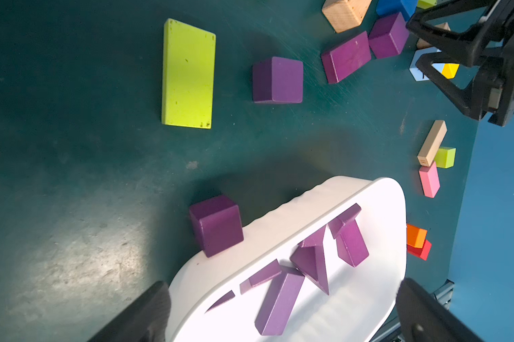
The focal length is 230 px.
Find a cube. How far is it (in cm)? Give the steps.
Pixel: (216, 225)
Endpoints: (195, 233), (240, 217)
Span in pixels = sqrt((240 - 195)^2 + (233 - 217)^2) = 48 px
Physical span ≈ 3.2 cm
Depth = focal length * physical span / span in pixels = 230 * 3.2 / 48 = 15.3 cm
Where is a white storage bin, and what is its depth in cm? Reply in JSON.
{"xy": [366, 287], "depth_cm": 28.0}
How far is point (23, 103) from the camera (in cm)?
11.7
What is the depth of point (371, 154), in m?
0.30
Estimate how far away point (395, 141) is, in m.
0.33
